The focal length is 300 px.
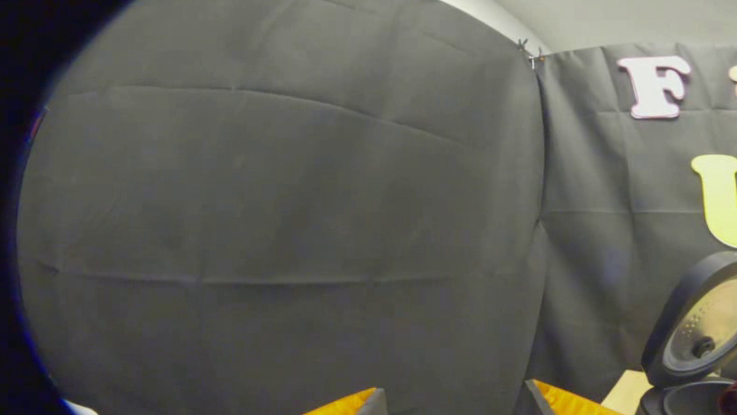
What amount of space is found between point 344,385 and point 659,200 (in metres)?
1.06

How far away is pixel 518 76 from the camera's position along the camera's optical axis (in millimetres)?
1040

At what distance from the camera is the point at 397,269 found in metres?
0.67

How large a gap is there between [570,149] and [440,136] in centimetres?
53.7

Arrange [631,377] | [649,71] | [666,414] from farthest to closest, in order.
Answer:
[649,71], [631,377], [666,414]

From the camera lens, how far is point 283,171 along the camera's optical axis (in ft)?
1.94

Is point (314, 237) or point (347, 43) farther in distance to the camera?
point (347, 43)

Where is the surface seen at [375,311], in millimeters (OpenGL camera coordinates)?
(7, -261, -630)

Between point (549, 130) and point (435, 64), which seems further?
point (549, 130)

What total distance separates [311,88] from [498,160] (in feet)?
2.05

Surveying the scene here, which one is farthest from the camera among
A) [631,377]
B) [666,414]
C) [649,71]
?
[649,71]

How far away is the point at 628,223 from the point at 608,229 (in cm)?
7.5

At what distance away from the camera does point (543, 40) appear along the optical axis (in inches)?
103.84

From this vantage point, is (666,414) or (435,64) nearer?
(666,414)

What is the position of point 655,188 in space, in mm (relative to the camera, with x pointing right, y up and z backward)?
(853, 103, -588)

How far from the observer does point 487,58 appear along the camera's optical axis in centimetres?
96.7

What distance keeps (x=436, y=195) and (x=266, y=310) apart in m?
0.52

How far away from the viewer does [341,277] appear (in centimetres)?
61.4

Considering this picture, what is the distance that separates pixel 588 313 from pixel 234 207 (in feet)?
3.41

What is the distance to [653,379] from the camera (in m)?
0.23

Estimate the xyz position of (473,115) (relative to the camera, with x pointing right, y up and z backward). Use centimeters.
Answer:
(31.4, 34.3, -86.9)

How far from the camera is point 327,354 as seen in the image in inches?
22.16

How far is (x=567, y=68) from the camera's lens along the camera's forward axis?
38.47 inches
